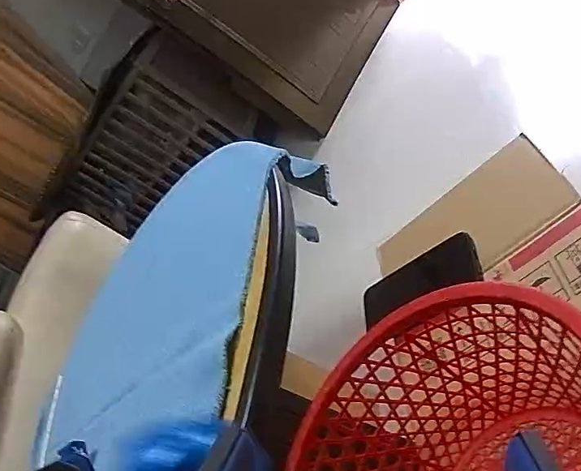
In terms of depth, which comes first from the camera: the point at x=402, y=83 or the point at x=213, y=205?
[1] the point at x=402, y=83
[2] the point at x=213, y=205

2

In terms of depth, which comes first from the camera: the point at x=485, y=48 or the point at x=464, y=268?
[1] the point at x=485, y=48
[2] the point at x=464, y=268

2

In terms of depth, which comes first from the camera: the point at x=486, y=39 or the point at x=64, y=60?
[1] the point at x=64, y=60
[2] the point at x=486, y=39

2

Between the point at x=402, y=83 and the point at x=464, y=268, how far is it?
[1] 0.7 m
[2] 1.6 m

2

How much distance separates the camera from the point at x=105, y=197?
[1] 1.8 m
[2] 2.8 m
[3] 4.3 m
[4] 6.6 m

2

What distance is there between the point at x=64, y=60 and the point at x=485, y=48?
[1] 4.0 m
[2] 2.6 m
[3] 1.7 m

2

